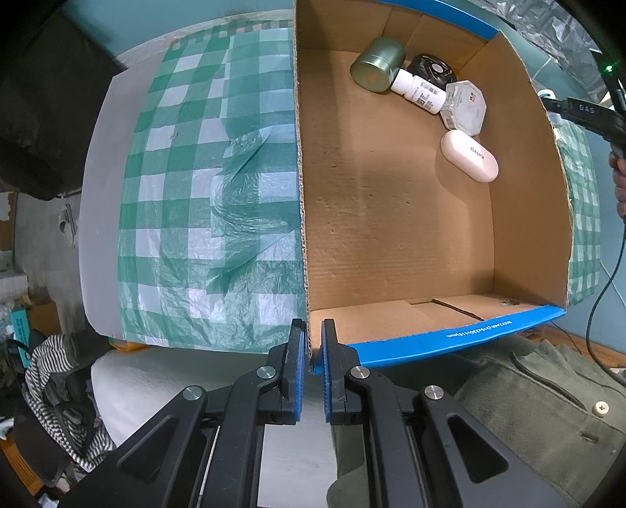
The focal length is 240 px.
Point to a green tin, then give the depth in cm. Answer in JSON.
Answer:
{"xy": [376, 66], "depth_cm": 16.3}

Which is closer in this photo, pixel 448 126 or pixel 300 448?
pixel 448 126

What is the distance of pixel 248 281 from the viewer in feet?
0.712

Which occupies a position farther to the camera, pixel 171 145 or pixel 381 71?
pixel 171 145

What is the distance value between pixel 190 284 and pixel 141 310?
7.6 cm

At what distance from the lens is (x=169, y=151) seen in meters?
0.205

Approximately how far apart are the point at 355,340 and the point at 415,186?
162 millimetres

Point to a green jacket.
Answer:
[508, 410]

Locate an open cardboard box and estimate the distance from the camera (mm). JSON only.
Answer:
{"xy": [391, 242], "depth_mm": 217}

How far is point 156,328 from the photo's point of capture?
0.707 ft

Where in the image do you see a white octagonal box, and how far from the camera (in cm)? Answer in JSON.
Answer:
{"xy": [465, 105], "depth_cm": 17.5}

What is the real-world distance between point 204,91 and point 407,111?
230mm

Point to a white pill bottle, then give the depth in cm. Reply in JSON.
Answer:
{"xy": [420, 90], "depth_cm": 17.9}

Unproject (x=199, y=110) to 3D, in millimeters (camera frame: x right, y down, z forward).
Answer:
(-123, -169, 203)

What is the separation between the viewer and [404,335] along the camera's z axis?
0.141 metres

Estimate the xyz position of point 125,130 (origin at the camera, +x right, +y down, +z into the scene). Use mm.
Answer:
(-234, -168, 199)

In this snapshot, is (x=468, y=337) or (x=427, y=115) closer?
(x=468, y=337)

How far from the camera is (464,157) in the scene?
7.41 inches

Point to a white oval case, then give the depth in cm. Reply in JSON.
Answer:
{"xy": [468, 156], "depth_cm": 18.8}

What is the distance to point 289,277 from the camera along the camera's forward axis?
0.715 feet

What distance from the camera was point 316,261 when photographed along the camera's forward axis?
216 millimetres

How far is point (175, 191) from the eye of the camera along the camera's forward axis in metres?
0.209

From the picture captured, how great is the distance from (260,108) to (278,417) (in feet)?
0.835
